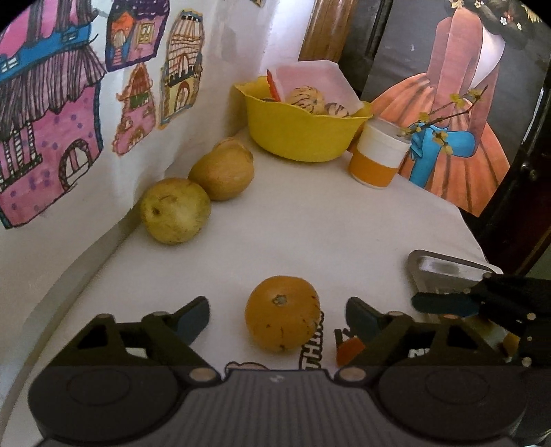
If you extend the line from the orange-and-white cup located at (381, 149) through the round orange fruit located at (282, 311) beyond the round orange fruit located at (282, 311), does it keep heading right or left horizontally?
left

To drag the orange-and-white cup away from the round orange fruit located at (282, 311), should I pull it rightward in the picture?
yes

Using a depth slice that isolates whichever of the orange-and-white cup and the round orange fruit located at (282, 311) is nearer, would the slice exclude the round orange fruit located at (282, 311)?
no

